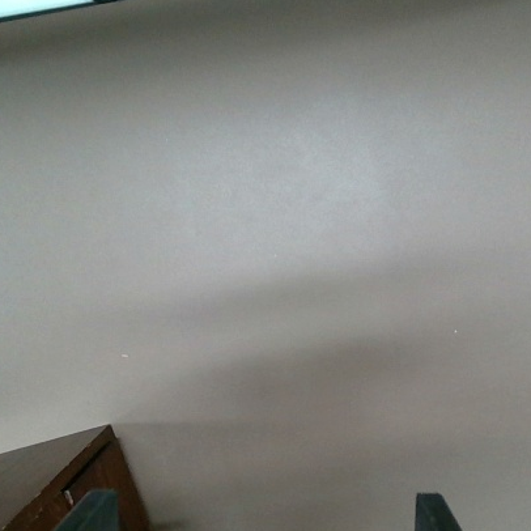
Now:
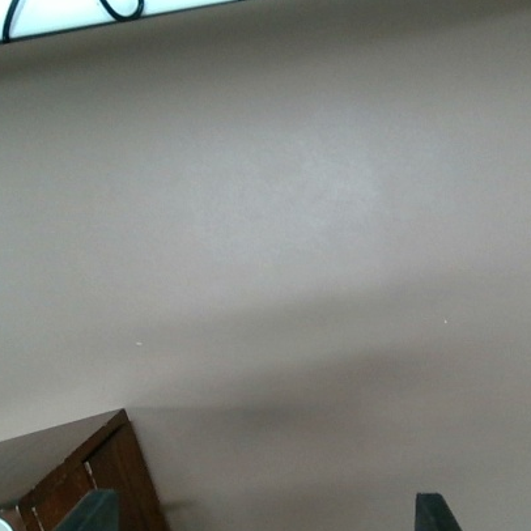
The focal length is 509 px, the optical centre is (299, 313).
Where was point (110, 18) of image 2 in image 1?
[88, 0]
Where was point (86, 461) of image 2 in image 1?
[67, 489]
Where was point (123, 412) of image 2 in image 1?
[109, 429]
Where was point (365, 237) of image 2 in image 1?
[368, 240]
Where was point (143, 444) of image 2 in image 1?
[131, 461]
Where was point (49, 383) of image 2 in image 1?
[29, 398]
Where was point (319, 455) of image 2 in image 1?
[319, 473]
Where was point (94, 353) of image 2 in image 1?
[77, 366]
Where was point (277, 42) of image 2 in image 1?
[272, 26]
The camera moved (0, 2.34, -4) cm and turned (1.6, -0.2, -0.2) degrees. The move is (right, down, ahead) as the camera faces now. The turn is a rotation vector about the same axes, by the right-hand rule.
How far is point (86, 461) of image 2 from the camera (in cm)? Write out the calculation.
In image 1: (67, 489)
Lens distortion: small
Without the rotation = (67, 489) rotated by (-1.6, 0.2, 0.2) degrees = (66, 504)
Disparity in y = 504 - 461 = 43 px
Pixels from centre = 504 - 313 = 191 px
Depth = (focal length · move down - pixels from centre · move ahead) / disparity = (509 · 2.34 - 191 · (-4)) / 43 = (1191.06 - (-764)) / 43 = 1955.06 / 43 = 45.5 cm
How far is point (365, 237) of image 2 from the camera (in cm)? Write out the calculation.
In image 1: (368, 240)
Lens distortion: small
Without the rotation = (368, 240) rotated by (-1.6, 0.2, 0.2) degrees = (370, 255)
Disparity in y = 255 - 237 = 18 px
Pixels from centre = 255 - 313 = -58 px
Depth = (focal length · move down - pixels from centre · move ahead) / disparity = (509 · 2.34 - (-58) · (-4)) / 18 = (1191.06 - 232) / 18 = 959.06 / 18 = 53.3 cm
